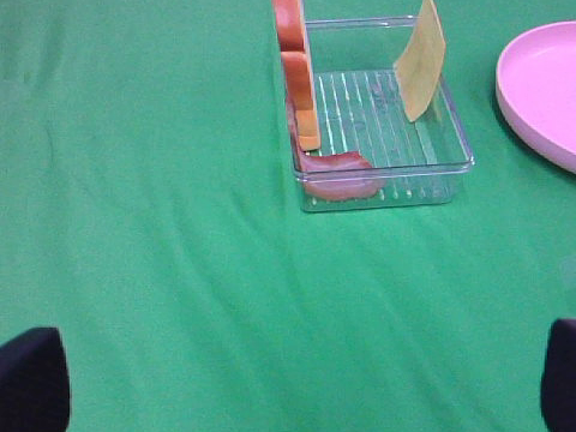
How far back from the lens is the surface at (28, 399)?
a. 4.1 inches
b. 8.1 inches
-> a. 4.1 inches
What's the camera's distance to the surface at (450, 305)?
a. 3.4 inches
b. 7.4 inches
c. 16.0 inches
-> c. 16.0 inches
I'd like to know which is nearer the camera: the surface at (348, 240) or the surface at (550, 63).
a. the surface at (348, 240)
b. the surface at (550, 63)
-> a. the surface at (348, 240)
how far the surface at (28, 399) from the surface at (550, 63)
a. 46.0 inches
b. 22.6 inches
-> b. 22.6 inches
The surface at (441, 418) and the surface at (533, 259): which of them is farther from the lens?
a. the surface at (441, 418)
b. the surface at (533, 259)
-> b. the surface at (533, 259)
